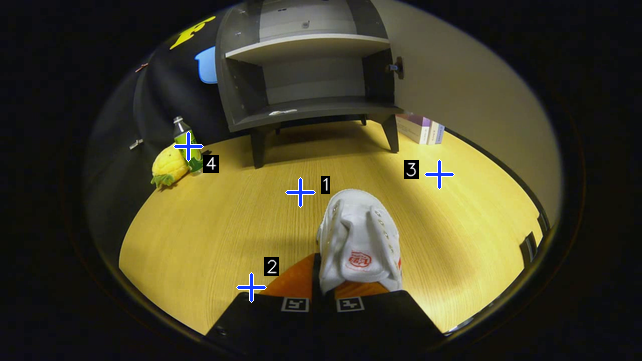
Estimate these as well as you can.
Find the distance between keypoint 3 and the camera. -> Keypoint 3 sits about 11.1 inches away.
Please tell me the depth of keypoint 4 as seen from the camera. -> Roughly 13.4 inches.
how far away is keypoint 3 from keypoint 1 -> roughly 11.1 inches
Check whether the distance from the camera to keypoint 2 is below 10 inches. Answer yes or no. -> yes
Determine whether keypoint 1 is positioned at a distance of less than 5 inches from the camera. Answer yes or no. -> no
